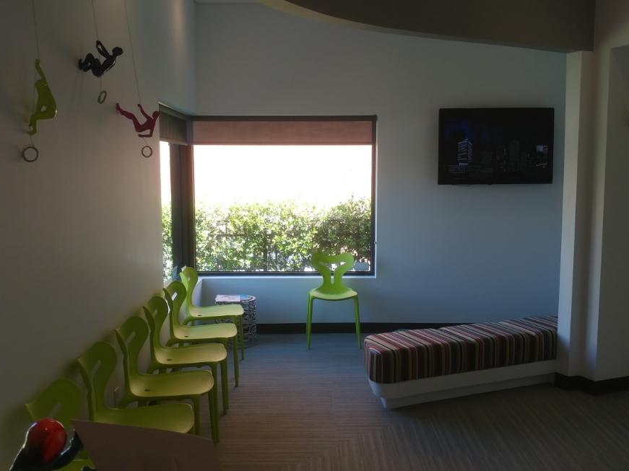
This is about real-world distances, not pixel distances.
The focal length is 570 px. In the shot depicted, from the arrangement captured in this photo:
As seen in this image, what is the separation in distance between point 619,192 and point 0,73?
401 cm

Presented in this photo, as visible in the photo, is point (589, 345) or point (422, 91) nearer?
point (589, 345)

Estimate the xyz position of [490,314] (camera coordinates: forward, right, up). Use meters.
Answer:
(6.03, 1.86, -0.83)

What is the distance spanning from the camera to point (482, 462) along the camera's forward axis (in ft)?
11.0

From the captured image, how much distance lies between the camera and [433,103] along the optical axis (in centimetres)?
578

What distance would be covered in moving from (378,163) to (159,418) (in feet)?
12.2

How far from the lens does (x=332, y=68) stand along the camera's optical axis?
575cm

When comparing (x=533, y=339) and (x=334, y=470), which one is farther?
(x=533, y=339)

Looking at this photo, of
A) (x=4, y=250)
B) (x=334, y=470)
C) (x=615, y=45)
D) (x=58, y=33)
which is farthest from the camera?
(x=615, y=45)

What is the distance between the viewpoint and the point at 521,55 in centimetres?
577

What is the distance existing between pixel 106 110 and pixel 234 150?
2.73 metres

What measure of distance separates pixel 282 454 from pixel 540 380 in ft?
7.51

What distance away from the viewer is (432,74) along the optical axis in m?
5.75

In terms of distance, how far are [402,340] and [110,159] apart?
7.95 feet

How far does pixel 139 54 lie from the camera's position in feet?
12.5

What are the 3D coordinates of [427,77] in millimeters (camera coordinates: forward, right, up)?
(5756, 1135, 1594)

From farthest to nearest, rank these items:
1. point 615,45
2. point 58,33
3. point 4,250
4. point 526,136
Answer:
point 526,136 > point 615,45 > point 58,33 > point 4,250

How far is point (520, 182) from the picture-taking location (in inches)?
227

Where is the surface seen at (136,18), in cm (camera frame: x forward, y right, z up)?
(379, -119, 145)

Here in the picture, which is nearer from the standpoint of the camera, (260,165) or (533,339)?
(533,339)

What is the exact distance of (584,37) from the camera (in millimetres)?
4195

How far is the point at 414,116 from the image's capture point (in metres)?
5.79

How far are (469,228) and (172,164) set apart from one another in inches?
121
